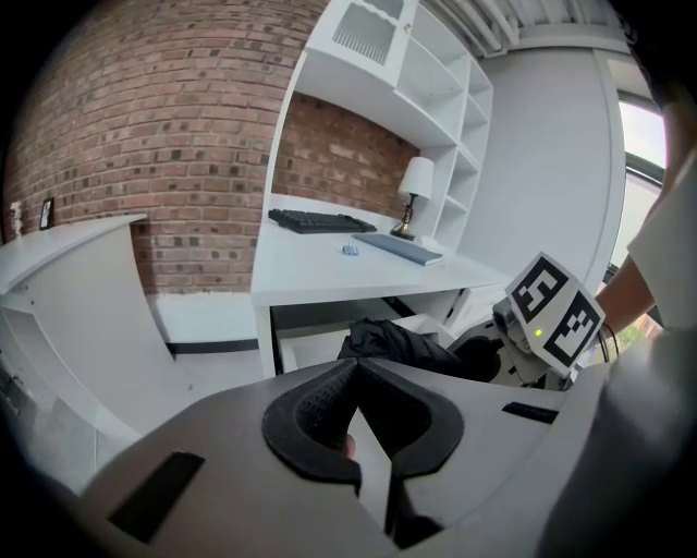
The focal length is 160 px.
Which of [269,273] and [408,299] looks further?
[408,299]

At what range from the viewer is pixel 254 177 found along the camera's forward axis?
55.7cm

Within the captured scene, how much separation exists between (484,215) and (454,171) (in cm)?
31.9

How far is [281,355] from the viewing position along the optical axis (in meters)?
0.222

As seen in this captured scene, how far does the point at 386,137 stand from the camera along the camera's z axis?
27.77 inches

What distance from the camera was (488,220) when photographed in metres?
0.764

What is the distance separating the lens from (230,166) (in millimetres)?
491

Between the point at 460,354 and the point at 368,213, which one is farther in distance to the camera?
the point at 368,213

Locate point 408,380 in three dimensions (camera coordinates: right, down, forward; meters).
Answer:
(0.027, 0.051, 0.071)

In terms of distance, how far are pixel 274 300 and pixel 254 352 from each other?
3.348ft

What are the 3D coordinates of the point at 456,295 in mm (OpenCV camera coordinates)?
(248, 44, 358)

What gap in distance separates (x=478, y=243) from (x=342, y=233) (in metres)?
0.846

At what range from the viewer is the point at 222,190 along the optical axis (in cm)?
51.8

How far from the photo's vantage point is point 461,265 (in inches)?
19.85

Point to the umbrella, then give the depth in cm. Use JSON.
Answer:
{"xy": [399, 343], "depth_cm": 15.3}

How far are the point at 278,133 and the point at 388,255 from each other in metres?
0.409

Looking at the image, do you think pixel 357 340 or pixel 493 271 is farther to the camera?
pixel 493 271

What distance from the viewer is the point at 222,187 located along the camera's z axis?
20.25 inches
